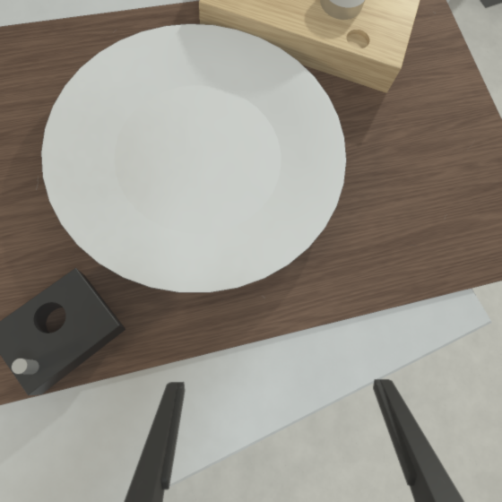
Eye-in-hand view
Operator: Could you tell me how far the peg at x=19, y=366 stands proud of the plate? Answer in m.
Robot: 0.02 m
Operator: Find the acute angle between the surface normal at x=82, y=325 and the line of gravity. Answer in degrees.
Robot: 0 deg
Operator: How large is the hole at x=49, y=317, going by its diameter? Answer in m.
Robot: 0.02 m
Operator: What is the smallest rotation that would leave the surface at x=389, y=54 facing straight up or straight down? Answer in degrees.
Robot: 0 deg
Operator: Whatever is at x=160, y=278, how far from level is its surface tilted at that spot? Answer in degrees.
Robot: 20 deg
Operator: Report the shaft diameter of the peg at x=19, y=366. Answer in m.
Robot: 0.01 m
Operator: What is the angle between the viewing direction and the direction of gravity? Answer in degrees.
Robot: 18 deg
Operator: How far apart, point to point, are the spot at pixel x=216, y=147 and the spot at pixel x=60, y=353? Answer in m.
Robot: 0.22 m
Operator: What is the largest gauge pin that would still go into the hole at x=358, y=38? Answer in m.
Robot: 0.02 m
